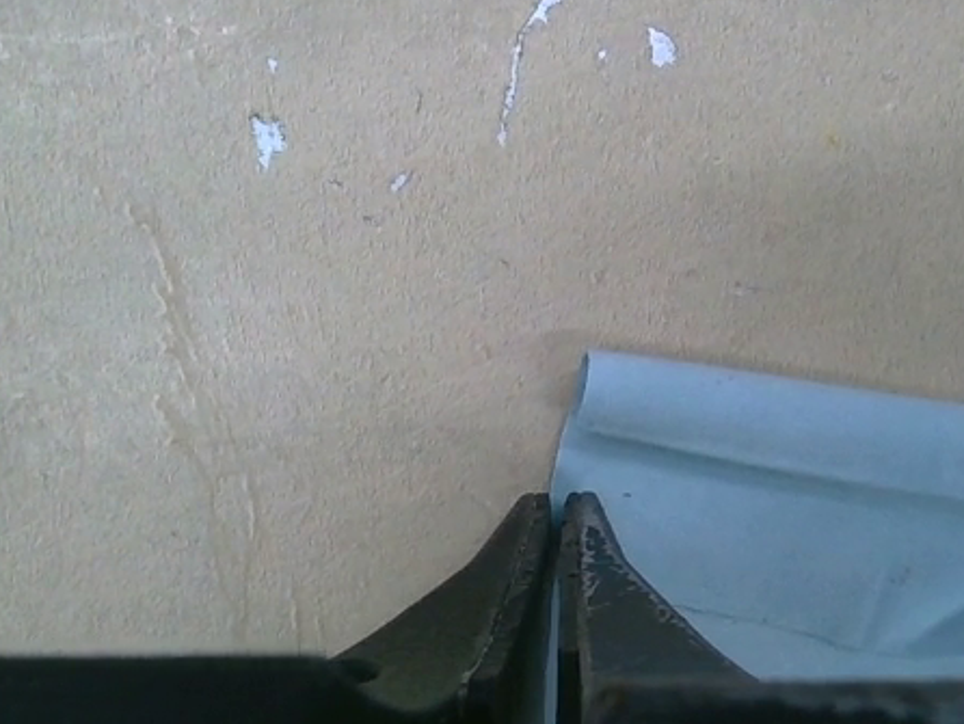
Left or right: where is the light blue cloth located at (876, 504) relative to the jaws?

right

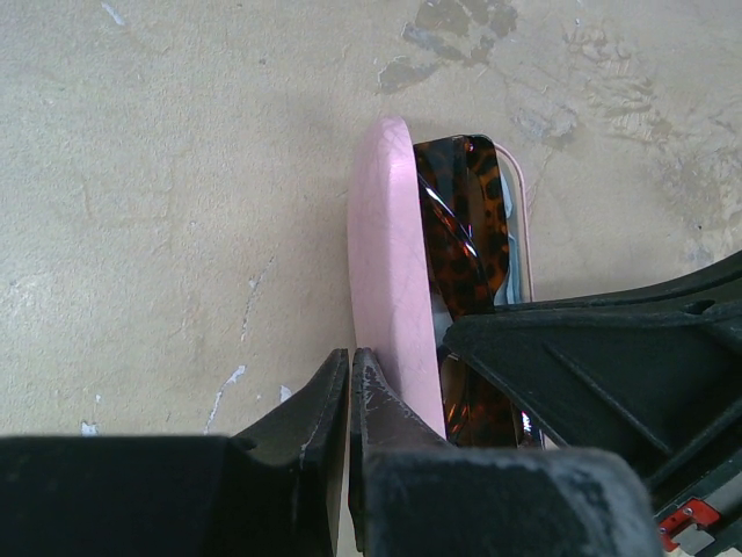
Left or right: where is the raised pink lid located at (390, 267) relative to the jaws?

right

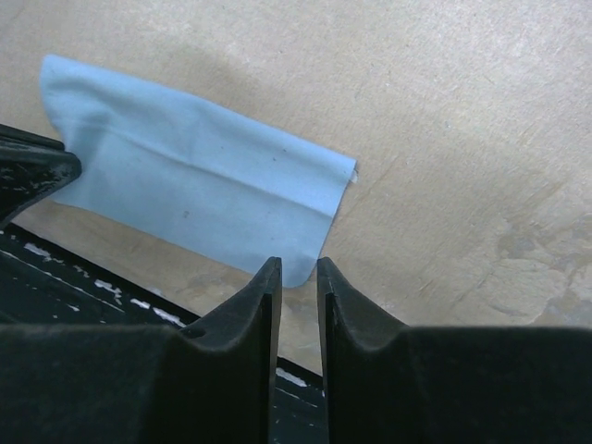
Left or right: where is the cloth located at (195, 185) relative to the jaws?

left

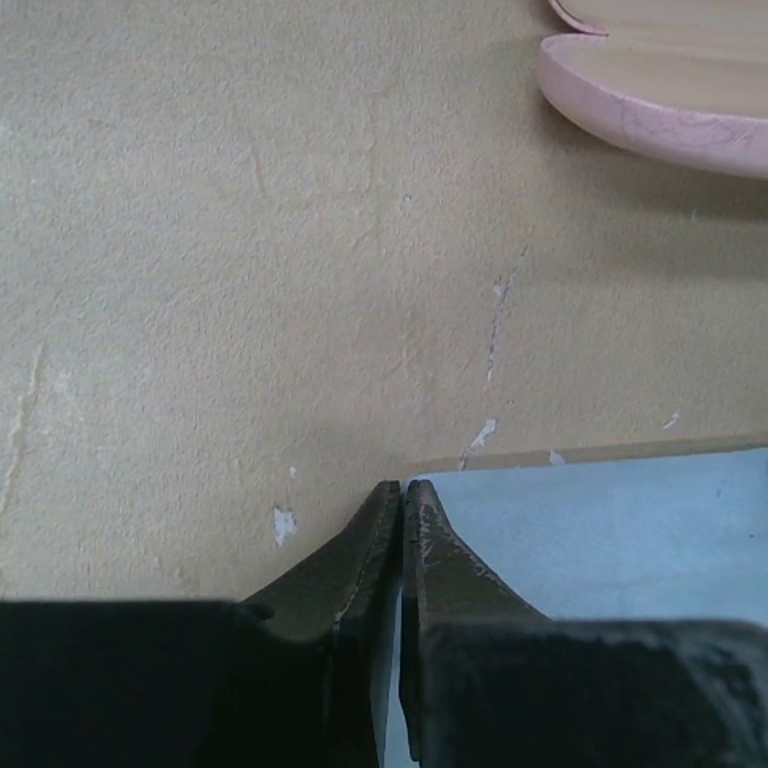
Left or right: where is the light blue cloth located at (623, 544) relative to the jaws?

right

